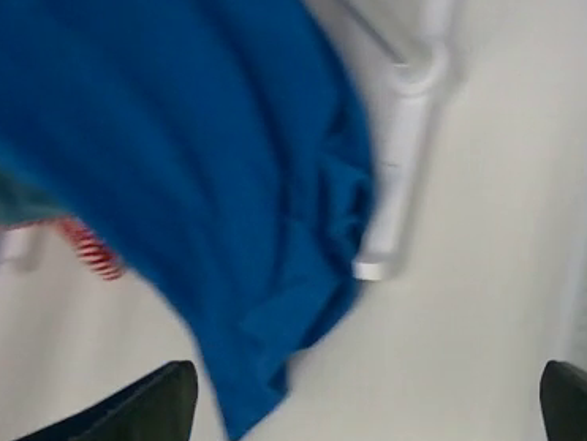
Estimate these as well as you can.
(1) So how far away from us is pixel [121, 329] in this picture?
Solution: It's 0.67 meters away.
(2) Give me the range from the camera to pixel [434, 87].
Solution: The depth is 0.51 meters.
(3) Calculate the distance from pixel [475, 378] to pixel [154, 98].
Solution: Estimated: 0.33 meters.
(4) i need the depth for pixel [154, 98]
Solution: It's 0.53 meters away.
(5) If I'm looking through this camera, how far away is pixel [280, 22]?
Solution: Approximately 0.53 meters.
